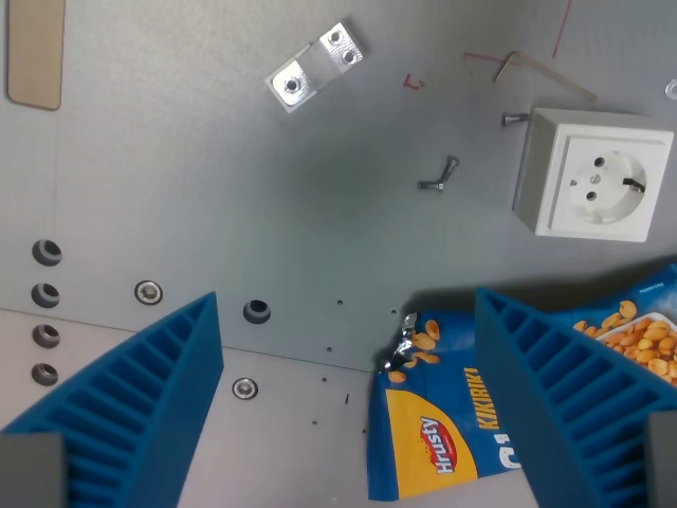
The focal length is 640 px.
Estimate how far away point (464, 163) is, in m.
0.388
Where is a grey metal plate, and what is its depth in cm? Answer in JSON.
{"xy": [212, 180], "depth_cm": 39.1}
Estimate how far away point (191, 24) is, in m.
0.354
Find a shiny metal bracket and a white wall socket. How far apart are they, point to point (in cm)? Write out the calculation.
Shiny metal bracket: at (315, 66), depth ≈ 34.5 cm
White wall socket: at (592, 175), depth ≈ 35.5 cm
Difference across the image ≈ 16.3 cm
Depth difference = 35.5 - 34.5 = 1.0 cm
Total distance = √(difference across the image² + depth difference²) = √(16.3² + 1.0²) = 16.3 cm
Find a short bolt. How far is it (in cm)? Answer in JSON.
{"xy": [514, 119], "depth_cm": 37.6}
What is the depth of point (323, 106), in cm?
37.3
